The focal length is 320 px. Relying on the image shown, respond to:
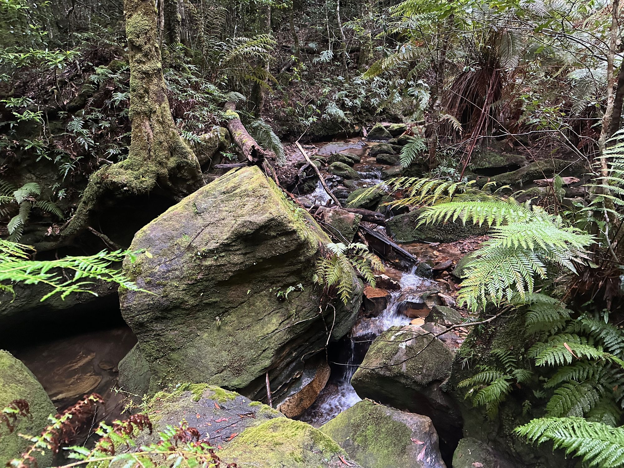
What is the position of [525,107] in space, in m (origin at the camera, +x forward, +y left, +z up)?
(4.14, -2.79, 1.65)

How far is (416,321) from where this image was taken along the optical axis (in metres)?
4.17

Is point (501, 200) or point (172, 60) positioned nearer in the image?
point (501, 200)

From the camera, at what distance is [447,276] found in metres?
5.02

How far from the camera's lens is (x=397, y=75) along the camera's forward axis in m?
6.93

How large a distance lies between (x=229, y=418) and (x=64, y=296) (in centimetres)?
182

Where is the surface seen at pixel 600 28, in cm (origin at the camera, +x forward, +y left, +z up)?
(343, -312, 222)

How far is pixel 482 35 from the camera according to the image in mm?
4891

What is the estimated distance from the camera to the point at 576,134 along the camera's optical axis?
293 centimetres

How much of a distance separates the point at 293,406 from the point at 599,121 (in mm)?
5075

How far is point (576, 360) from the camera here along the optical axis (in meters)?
1.83

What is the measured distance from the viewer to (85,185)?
181 inches

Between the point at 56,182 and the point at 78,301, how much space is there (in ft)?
5.70

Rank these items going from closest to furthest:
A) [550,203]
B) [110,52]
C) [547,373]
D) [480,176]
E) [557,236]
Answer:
[557,236] → [547,373] → [550,203] → [110,52] → [480,176]

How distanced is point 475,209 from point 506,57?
12.5 ft

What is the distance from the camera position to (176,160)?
446 centimetres

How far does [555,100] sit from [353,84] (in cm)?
965

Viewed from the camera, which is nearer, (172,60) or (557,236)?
(557,236)

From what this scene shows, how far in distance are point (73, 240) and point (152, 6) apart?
3.33 metres

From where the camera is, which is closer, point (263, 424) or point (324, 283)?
point (263, 424)

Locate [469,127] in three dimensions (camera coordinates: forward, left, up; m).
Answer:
(5.98, -2.97, 2.01)

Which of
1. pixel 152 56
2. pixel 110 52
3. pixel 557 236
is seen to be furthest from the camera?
pixel 110 52

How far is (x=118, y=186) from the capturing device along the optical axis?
4.12m
